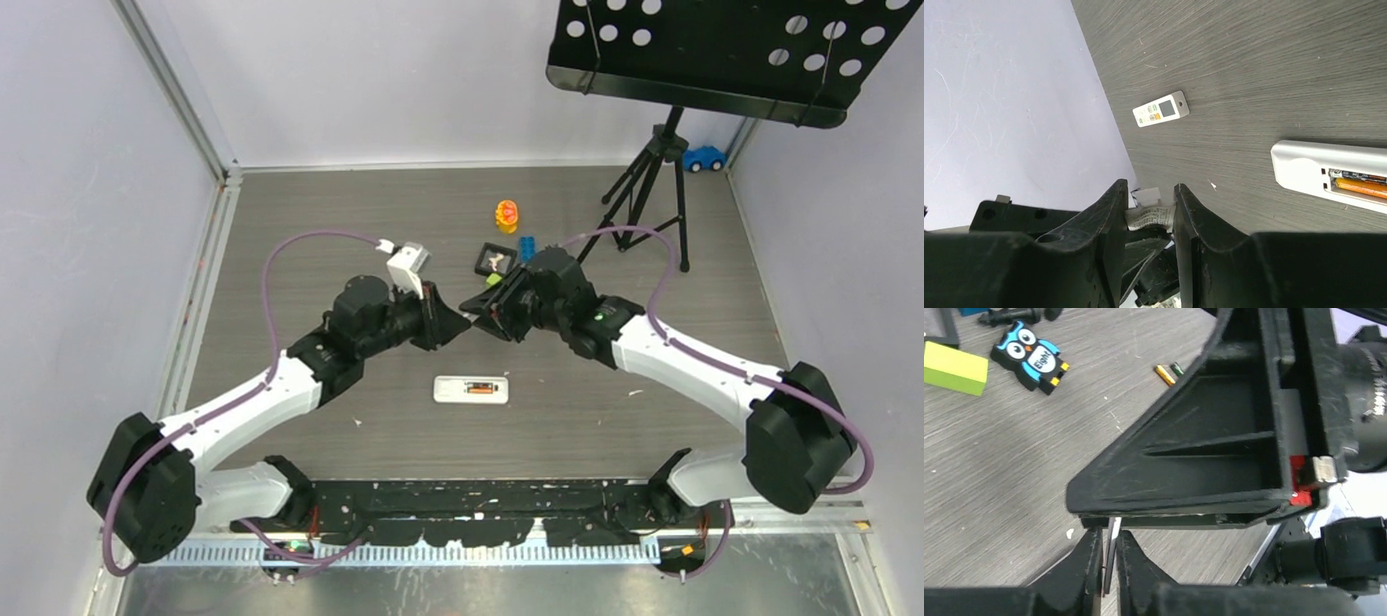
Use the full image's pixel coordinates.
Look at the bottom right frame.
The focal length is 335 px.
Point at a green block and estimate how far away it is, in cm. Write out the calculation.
Pixel: (954, 369)
Edges: (948, 389), (959, 350)
Apparent size = sqrt((959 - 948)^2 + (389 - 350)^2) = 41 px
True size ≈ 3.6 cm
Distance = focal length * true size / apparent size = 335 * 3.6 / 41 = 29.4 cm
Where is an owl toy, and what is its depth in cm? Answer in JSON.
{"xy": [1033, 356], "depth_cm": 33.6}
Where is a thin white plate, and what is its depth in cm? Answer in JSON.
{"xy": [1114, 529], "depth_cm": 13.8}
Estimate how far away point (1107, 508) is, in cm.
12.8
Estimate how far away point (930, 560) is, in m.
0.258
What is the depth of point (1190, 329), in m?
0.536
